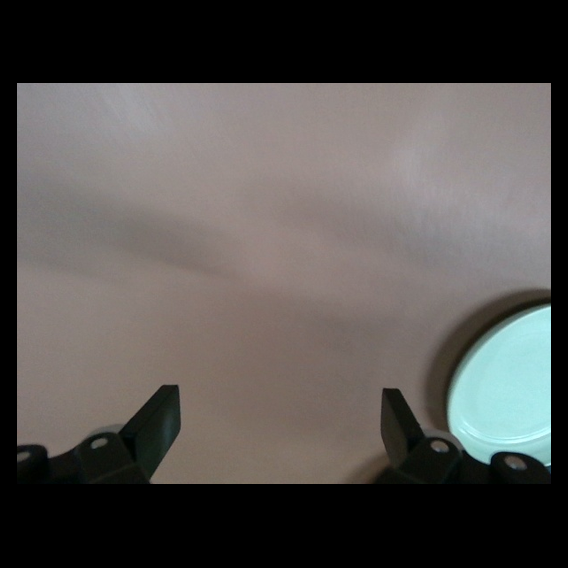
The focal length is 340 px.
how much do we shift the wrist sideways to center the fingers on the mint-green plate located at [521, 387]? right: 236 mm
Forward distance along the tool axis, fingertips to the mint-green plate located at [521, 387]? ~181 mm
